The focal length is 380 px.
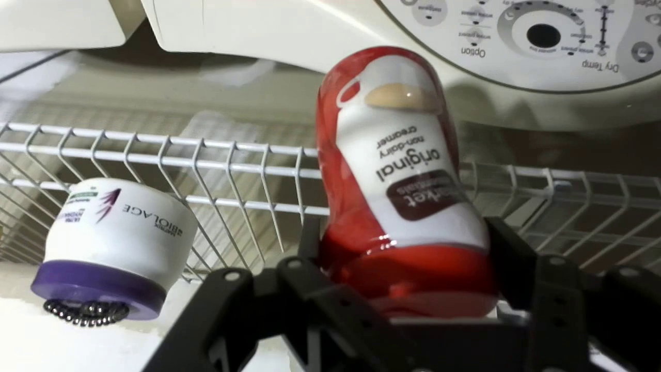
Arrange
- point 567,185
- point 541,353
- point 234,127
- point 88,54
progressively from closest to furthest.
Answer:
point 541,353, point 567,185, point 234,127, point 88,54

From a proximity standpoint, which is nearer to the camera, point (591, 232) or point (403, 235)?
point (403, 235)

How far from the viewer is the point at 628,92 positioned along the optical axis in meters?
0.392

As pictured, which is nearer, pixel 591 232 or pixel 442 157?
pixel 442 157

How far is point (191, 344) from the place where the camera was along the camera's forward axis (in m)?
0.086

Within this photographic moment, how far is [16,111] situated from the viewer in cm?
74.2

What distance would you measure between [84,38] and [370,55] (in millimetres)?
429

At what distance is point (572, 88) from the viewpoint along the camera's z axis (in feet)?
1.278

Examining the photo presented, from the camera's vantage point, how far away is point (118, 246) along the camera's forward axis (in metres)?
0.268

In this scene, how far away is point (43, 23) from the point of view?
0.421 m

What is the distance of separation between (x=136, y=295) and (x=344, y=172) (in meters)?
0.203

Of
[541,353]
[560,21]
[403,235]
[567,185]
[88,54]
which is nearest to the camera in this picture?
[541,353]

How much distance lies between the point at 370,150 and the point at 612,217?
21.4 cm

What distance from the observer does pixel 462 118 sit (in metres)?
0.427

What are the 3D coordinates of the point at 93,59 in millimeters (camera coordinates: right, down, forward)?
(-499, -270, 792)

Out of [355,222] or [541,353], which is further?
[355,222]

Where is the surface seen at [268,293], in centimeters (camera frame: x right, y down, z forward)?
(-1.9, 3.1, 11.4)

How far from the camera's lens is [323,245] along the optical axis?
0.146 metres

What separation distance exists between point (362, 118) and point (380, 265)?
65mm

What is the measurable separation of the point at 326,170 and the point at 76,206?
0.216 meters

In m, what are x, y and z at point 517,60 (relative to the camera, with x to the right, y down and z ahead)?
(0.191, -0.133, 0.390)

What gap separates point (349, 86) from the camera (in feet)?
0.564

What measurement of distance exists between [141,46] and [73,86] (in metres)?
0.156
